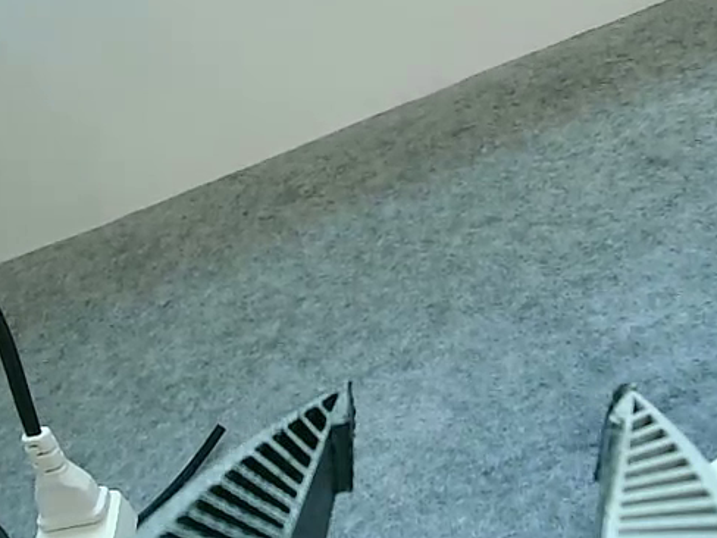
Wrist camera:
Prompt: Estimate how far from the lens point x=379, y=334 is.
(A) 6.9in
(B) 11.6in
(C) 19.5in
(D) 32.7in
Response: B

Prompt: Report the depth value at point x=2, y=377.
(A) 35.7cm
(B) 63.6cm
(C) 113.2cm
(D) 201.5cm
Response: A

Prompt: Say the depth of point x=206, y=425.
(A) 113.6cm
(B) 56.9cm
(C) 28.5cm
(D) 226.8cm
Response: C

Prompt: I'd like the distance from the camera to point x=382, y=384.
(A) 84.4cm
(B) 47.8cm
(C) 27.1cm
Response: C

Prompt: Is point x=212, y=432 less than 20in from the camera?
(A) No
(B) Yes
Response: B

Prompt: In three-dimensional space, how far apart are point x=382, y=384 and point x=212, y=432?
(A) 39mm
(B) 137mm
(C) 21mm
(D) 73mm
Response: D

